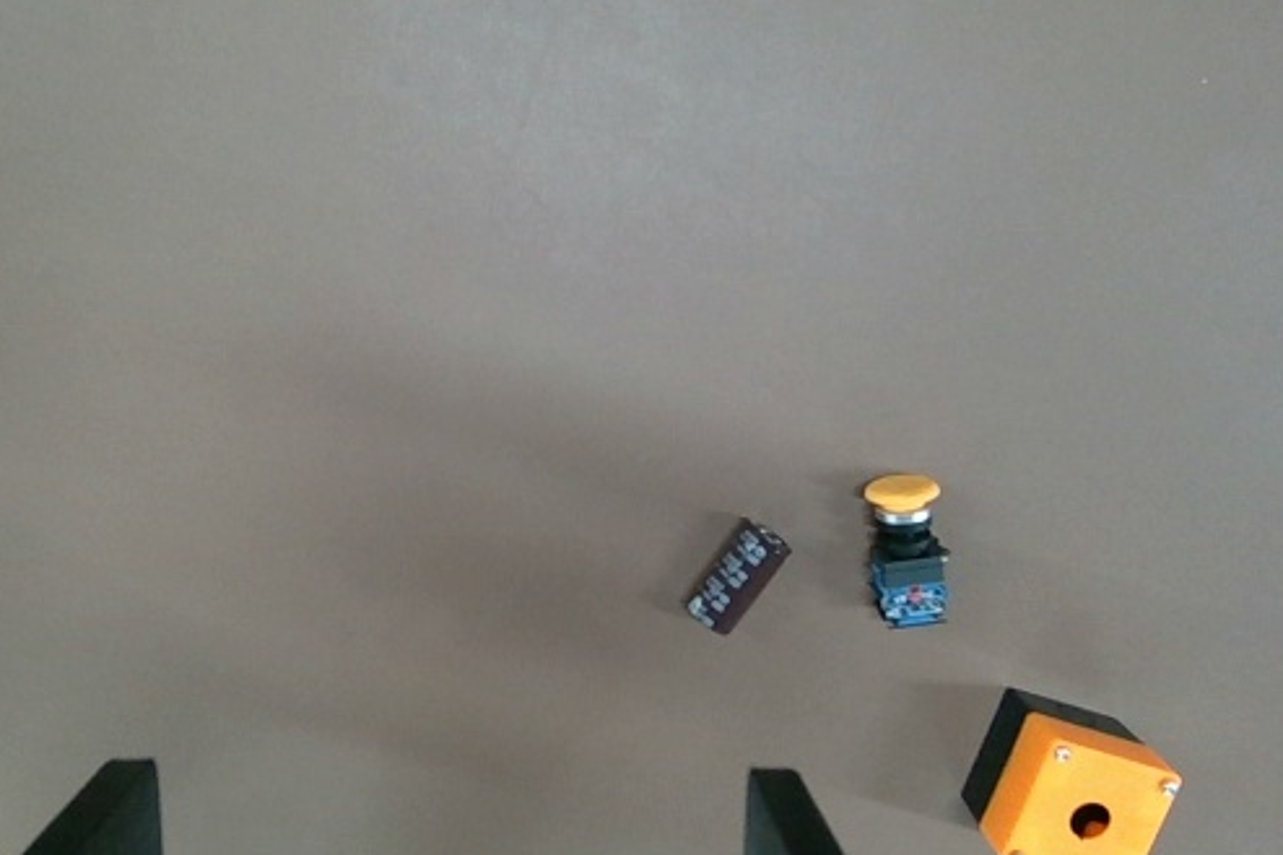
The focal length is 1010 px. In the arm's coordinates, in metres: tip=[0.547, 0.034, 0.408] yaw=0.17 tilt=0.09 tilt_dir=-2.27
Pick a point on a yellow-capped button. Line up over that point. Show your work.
Yellow-capped button: at (899, 495)
Going straight down, the gripper lands at: (549, 409)
Error right in the image ~ 0.188 m
Error up in the image ~ -0.043 m
Image right, in the arm's axes = (cos(yaw), sin(yaw)) = (cos(0.17), sin(0.17)) = (0.986, 0.169)
Image up, in the arm's axes = (-sin(yaw), cos(yaw)) = (-0.169, 0.986)
Move = error right * image right + error up * image up = 0.188 * (0.986, 0.169) + (-0.043) * (-0.169, 0.986) = (0.193, -0.011) m
Goal = tip + move = (0.547, 0.034) + (0.193, -0.011) = (0.740, 0.023) m
Distance to move = sqrt(0.193**2 + (-0.011)**2) = 0.193 m
Lined up to begin with (within 0.02 m)? 0.193 >= 0.02, so no
